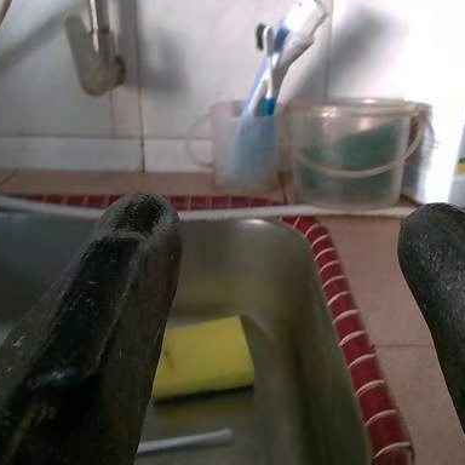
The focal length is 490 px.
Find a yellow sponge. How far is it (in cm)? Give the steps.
Position in the image: (204, 356)
Edges: (194, 324), (205, 392)
Size in the image = sqrt((205 - 194)^2 + (392 - 324)^2) = 69 px
Real size: about 6.6 cm
Depth = focal length * real size / size in the image = 490 * 6.6 / 69 = 46.9 cm
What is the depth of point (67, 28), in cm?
39.6
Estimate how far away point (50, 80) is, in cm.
47.9
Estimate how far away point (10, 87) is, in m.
0.479
